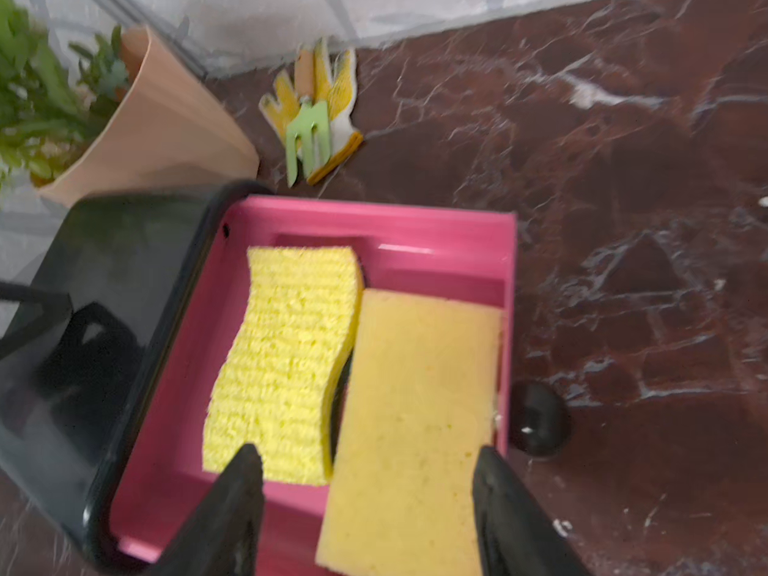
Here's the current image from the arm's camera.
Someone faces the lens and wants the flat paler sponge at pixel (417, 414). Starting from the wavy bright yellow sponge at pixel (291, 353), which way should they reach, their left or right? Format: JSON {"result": "left"}
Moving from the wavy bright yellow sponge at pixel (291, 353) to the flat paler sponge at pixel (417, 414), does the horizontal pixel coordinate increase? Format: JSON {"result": "yes"}
